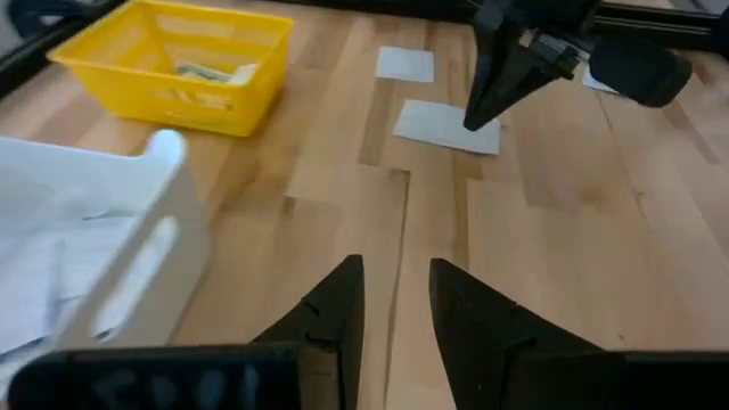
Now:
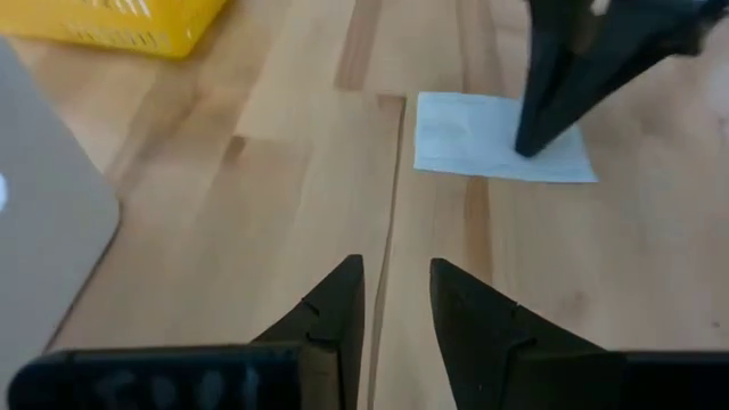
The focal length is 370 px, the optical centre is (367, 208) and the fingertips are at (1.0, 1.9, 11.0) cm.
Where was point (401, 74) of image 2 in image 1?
[407, 156]
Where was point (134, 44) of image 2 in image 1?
[212, 127]
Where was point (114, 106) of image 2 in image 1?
[199, 173]
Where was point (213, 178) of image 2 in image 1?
[274, 228]
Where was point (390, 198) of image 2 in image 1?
[398, 246]
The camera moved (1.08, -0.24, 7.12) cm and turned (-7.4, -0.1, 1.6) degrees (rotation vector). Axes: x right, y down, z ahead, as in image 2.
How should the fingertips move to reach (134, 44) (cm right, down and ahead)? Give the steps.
In image 1: (212, 127)
Lens distortion: small
Without the rotation = (212, 127) rotated by (7.4, 0.1, -1.6) degrees = (204, 80)
Disparity in x = 204 - 134 = 70 px
Pixels from centre = 204 - 367 = -163 px
Depth = (focal length * move right - pixels from centre * move ahead) / disparity = (370 * 1.08 - (-163) * 7.12) / 70 = (399.6 - (-1160.56)) / 70 = 1560.16 / 70 = 22.3 cm
Right of the camera ~ -14.2 cm
Down from the camera ~ -10.0 cm
Offset = (right, down, depth) - fingertips = (-14.2, -10.0, 22.3) - (1.0, 1.9, 11.0) = (-15.2, -11.9, 11.3) cm
Is that point where the fingertips would close? no
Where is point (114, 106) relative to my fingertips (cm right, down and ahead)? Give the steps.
In image 1: (199, 173)
Lens distortion: small
Without the rotation = (199, 173) rotated by (7.4, 0.1, -1.6) degrees = (195, 129)
Disparity in x = 195 - 114 = 81 px
Pixels from centre = 195 - 367 = -172 px
Depth = (focal length * move right - pixels from centre * move ahead) / disparity = (370 * 1.08 - (-172) * 7.12) / 81 = (399.6 - (-1224.64)) / 81 = 1624.24 / 81 = 20.1 cm
Right of the camera ~ -14.0 cm
Down from the camera ~ -5.6 cm
Offset = (right, down, depth) - fingertips = (-14.0, -5.6, 20.1) - (1.0, 1.9, 11.0) = (-15.0, -7.5, 9.1) cm
Is that point where the fingertips would close? no
